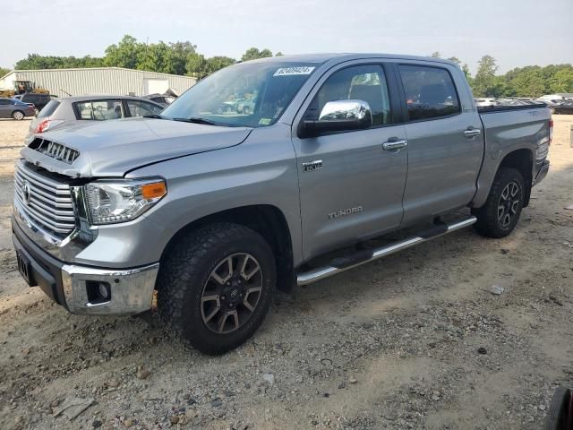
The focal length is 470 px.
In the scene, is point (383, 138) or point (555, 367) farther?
point (383, 138)

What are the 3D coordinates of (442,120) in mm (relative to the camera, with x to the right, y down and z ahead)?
(1414, -855, 4297)

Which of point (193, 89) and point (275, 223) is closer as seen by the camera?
point (275, 223)

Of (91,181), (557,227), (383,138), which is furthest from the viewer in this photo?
(557,227)

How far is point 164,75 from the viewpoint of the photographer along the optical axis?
55.6 metres

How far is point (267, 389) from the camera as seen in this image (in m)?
2.78

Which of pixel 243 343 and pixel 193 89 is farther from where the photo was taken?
pixel 193 89

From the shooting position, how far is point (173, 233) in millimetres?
2641

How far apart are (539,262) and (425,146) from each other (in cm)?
190

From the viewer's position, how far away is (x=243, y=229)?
2.99 meters

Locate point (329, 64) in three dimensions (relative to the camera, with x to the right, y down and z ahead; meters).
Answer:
(0.32, -1.12, 3.53)

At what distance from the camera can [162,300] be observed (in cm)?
280

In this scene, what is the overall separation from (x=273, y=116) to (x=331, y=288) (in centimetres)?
166

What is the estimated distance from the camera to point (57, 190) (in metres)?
2.64

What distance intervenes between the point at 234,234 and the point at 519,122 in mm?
3776

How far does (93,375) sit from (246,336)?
96cm

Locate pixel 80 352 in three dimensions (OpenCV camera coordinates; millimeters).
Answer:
(-1338, 891, 3076)

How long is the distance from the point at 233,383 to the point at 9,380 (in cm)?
131

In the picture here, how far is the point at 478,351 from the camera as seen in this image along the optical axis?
3168mm

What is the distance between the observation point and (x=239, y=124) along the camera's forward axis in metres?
3.27

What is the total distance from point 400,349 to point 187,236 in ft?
5.26

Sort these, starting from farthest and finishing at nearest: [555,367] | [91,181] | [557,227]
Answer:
1. [557,227]
2. [555,367]
3. [91,181]

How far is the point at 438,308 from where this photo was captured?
3.78 metres
